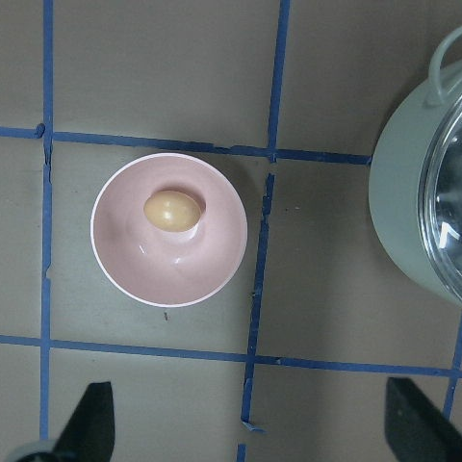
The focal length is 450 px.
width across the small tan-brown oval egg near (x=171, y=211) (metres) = 0.06
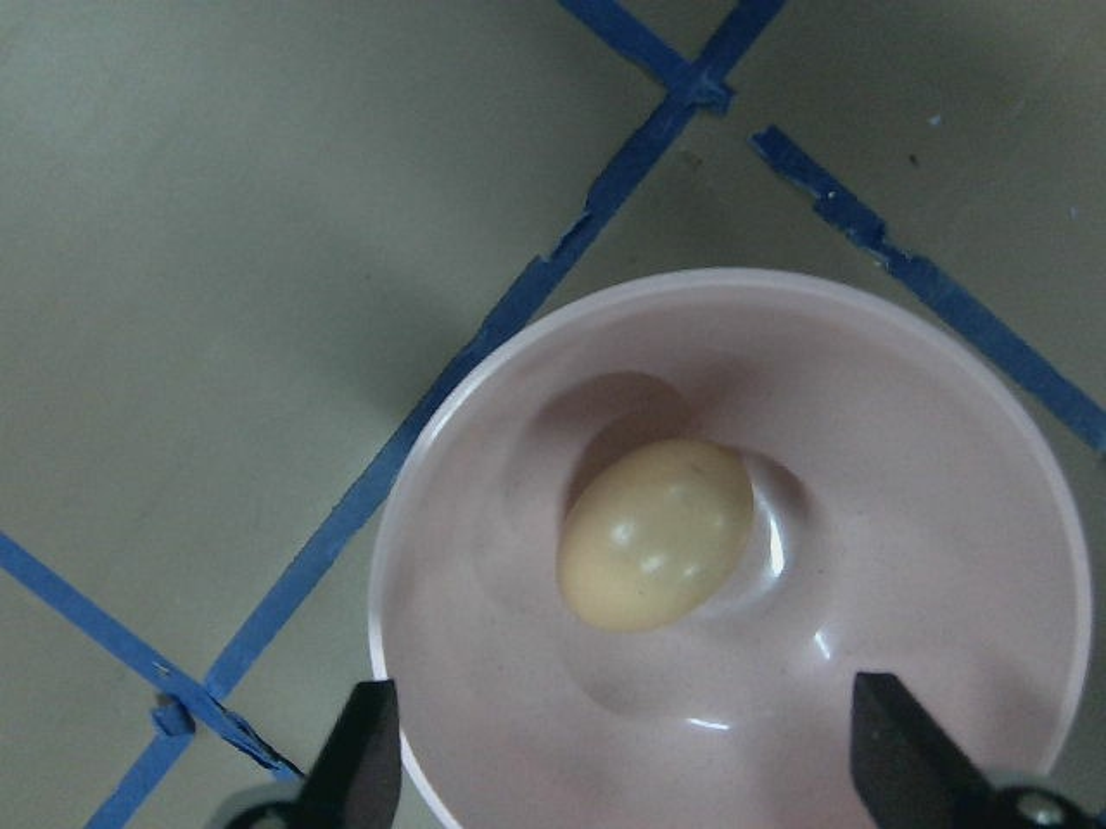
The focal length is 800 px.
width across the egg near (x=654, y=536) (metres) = 0.06
